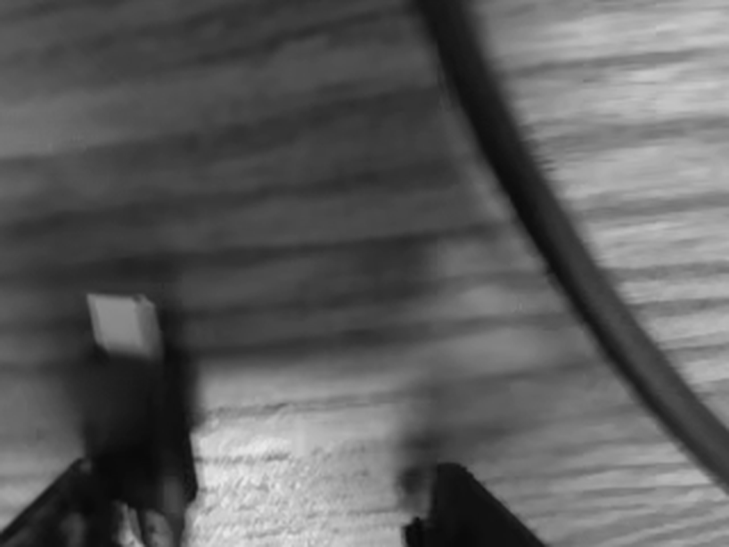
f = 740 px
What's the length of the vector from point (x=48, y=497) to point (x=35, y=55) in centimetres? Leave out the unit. 4.8
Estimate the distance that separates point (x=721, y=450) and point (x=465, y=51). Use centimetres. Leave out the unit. 6.8
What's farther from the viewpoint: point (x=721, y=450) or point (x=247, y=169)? point (x=721, y=450)
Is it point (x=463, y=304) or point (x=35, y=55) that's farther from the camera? point (x=463, y=304)
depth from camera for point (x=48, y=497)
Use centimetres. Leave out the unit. 7.8
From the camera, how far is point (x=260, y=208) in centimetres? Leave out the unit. 8.6
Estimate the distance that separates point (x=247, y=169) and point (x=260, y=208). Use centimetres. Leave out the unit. 0.5
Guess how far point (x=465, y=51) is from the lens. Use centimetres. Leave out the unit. 8.2
